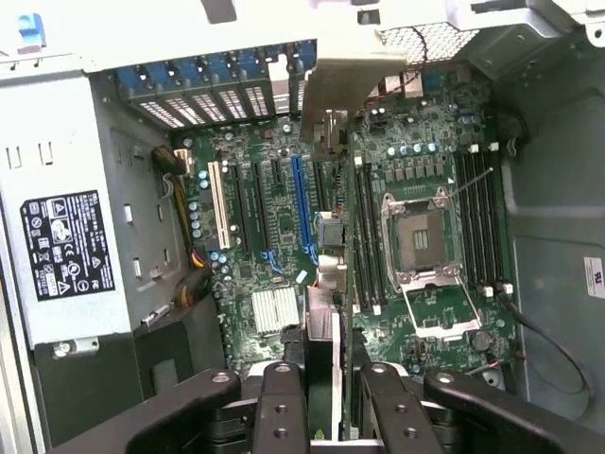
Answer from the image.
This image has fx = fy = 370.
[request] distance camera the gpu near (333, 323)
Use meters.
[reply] 0.129 m
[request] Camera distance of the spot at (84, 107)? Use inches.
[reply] 9.1 in
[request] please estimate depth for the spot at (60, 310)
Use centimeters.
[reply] 23.7 cm
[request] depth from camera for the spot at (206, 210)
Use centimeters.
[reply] 37.7 cm
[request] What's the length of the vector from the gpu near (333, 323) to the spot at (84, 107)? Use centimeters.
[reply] 20.9 cm
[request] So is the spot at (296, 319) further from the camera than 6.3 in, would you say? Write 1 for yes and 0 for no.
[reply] 1
